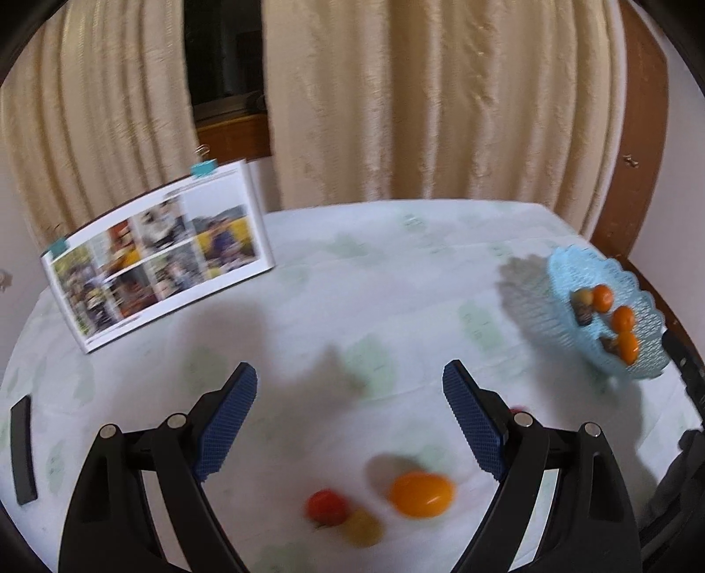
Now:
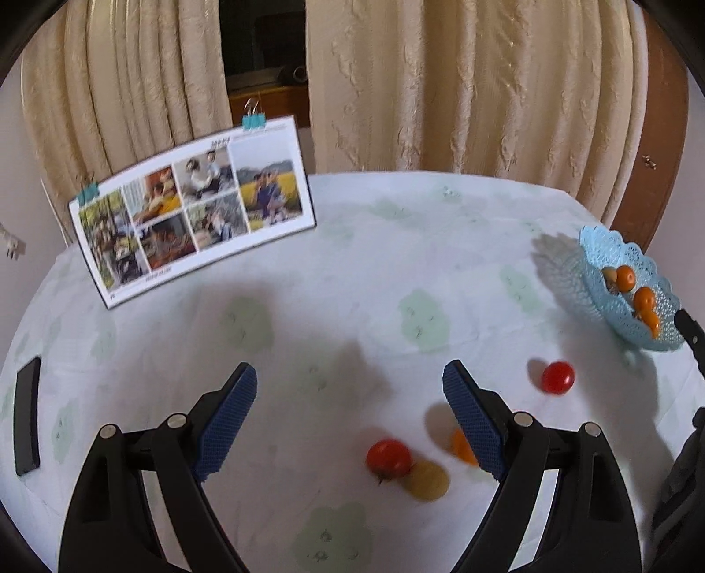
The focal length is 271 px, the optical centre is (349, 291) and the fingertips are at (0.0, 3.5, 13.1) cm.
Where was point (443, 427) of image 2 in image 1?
[384, 477]
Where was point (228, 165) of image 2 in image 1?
[182, 215]
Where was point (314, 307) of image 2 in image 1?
[266, 354]
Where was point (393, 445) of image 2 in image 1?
[332, 495]
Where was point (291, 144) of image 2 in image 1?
[242, 189]
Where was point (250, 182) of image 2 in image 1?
[205, 230]
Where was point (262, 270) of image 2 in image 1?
[220, 317]
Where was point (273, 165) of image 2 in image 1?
[226, 212]
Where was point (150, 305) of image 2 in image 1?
[123, 351]
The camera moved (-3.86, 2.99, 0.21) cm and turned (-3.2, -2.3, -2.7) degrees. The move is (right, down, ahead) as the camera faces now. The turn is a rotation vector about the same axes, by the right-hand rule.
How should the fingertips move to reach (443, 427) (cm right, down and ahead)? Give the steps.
Match in image 1: (384, 477)
Lens distortion: too large to triangulate
Estimated depth ~ 16.1 cm
Right of the camera ~ 6.5 cm
Down from the camera ~ 9.3 cm
Offset = (right, down, depth) - fingertips = (6.5, 9.3, 16.1) - (0.0, 3.5, 13.1) = (6.5, 5.8, 3.0) cm
Would closing now pinch that exact spot? no
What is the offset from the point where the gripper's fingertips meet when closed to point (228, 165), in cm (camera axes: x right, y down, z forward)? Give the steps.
Match in image 1: (182, 215)
Lens distortion: too large to triangulate
Estimated depth ~ 25.2 cm
Right of the camera ~ -13.3 cm
Down from the camera ~ -13.8 cm
Offset = (right, down, depth) - fingertips = (-13.3, -13.8, 25.2) - (0.0, 3.5, 13.1) = (-13.3, -17.3, 12.1) cm
Would closing now pinch that exact spot? no
